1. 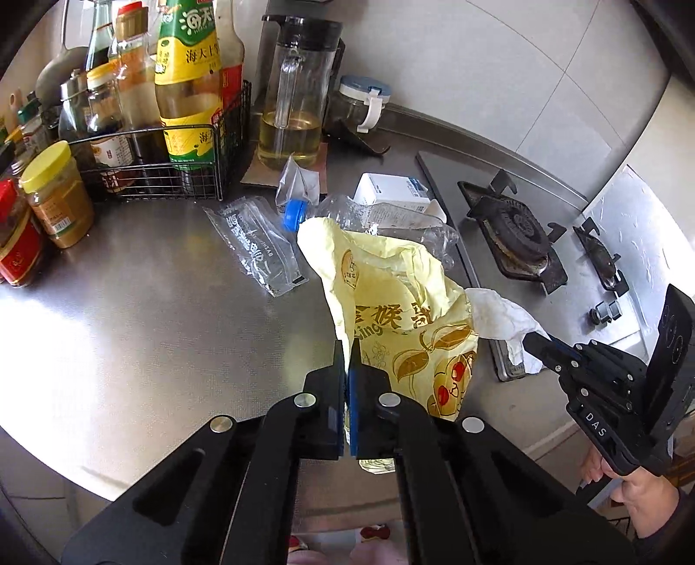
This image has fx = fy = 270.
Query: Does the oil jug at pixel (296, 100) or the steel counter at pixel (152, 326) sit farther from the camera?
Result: the oil jug
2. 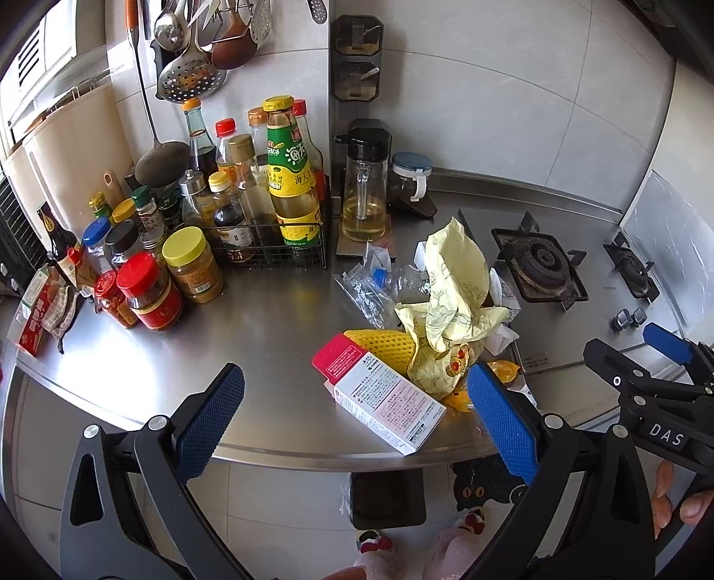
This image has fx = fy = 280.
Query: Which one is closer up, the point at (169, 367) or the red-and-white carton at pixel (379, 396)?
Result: the red-and-white carton at pixel (379, 396)
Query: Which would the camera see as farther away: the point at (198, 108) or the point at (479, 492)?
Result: the point at (479, 492)
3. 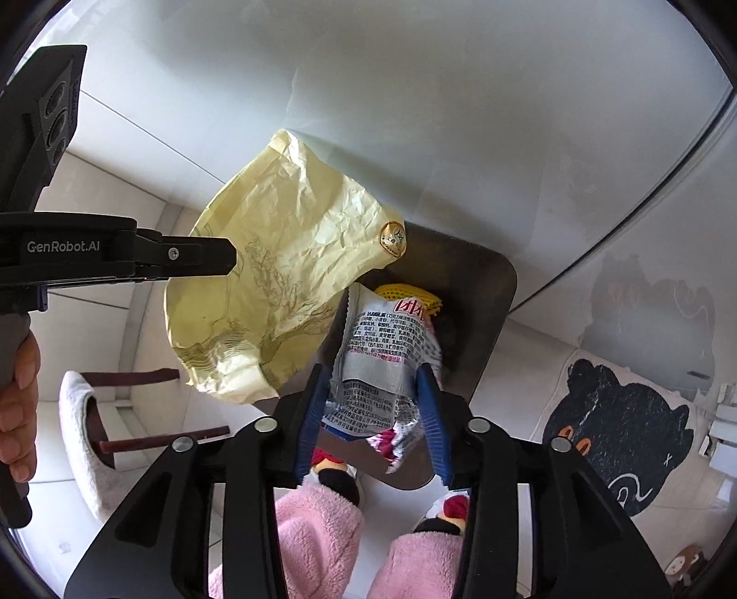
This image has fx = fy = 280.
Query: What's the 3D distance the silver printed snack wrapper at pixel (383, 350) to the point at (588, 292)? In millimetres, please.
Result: 182 millimetres
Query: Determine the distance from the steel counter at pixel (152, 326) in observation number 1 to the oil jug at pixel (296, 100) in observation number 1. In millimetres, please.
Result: 257 millimetres
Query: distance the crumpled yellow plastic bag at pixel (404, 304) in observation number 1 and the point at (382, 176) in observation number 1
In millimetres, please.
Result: 193 millimetres
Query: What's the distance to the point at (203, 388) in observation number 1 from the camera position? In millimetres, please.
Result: 165 millimetres
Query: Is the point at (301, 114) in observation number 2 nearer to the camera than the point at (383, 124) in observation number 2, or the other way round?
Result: the point at (301, 114) in observation number 2
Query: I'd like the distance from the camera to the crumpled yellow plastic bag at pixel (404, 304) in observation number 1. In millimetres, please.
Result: 138 millimetres
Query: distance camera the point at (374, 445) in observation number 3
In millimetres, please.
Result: 146 millimetres
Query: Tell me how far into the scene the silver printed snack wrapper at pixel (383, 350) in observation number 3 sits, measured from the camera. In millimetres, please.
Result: 117 millimetres
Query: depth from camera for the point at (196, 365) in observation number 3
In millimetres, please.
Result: 126 millimetres
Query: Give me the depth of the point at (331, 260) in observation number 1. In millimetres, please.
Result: 111 millimetres
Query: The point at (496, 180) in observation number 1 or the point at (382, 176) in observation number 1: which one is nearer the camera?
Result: the point at (382, 176) in observation number 1
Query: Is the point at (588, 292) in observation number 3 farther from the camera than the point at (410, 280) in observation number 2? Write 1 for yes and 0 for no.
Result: 0
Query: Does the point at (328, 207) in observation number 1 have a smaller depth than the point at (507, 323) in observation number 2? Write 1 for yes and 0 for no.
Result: 1
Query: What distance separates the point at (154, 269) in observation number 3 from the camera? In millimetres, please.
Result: 92 millimetres
